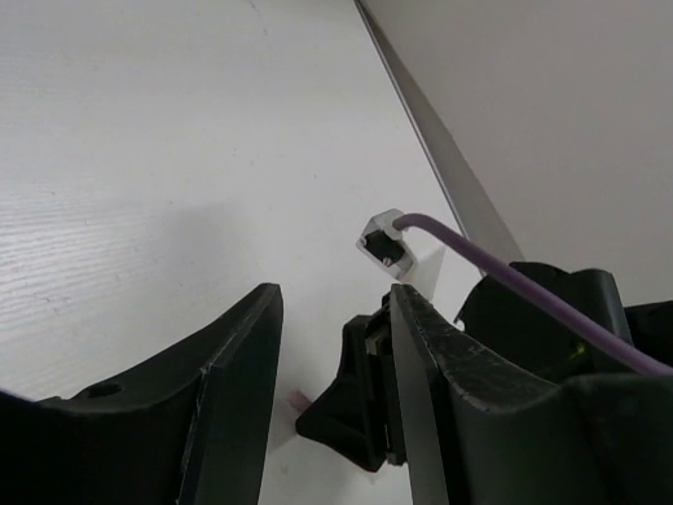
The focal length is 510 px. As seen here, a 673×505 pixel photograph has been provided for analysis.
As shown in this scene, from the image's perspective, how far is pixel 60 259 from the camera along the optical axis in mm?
299

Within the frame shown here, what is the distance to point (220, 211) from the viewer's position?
1.332 ft

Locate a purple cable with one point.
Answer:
[520, 282]

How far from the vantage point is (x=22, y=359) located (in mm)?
267

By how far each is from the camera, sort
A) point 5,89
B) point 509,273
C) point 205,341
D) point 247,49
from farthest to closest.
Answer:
point 247,49 → point 5,89 → point 509,273 → point 205,341

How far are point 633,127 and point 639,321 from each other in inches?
21.30

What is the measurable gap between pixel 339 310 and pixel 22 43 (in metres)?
0.315

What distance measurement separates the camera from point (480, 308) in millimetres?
234

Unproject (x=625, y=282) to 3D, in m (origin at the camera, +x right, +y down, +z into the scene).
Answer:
(0.424, 0.045, 0.724)

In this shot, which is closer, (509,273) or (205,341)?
(205,341)

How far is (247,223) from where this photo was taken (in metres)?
0.424

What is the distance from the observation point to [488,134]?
77.4 centimetres

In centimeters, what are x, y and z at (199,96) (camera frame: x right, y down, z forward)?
(-11.8, -13.5, 43.6)

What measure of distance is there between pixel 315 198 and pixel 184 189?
0.151m

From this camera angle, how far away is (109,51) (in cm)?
37.9

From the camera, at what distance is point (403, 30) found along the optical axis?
0.803m

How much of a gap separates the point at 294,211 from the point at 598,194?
0.491 meters
